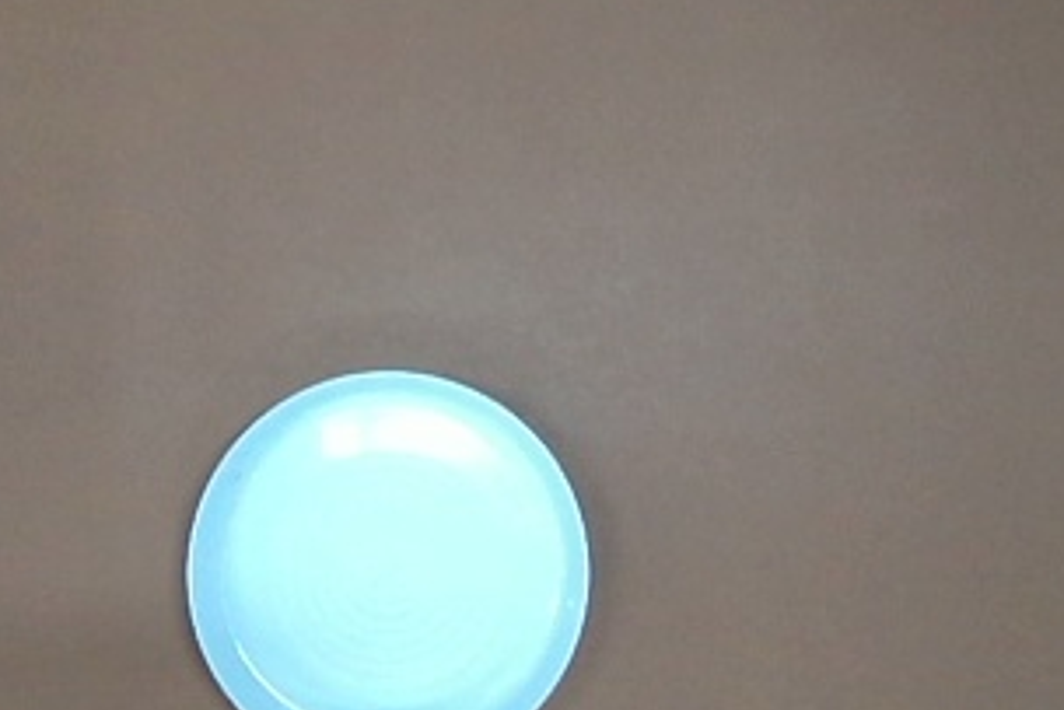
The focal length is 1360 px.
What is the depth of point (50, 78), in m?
0.649
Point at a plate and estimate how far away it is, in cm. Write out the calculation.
Location: (386, 575)
Edge pixels: (187, 573), (589, 573)
Size in the image = 589 - 187 = 402 px
Real size ≈ 18.7 cm
Depth = focal length · real size / size in the image = 1360 · 18.7 / 402 = 63.3 cm
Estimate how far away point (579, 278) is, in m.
0.651
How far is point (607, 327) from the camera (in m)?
0.650
